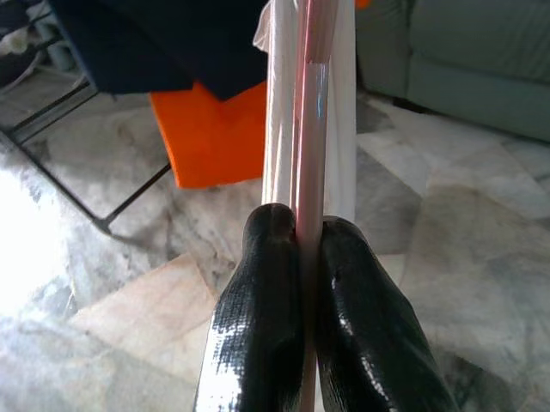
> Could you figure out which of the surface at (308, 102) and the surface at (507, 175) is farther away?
It's the surface at (507, 175).
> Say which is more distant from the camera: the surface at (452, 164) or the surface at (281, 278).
That would be the surface at (452, 164).
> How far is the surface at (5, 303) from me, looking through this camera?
0.880 metres.
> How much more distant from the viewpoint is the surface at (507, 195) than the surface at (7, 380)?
The surface at (507, 195) is farther by 0.152 metres.
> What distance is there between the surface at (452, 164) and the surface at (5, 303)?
It's about 1.254 metres.
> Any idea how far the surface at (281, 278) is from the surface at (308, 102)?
About 0.043 metres, straight-line.
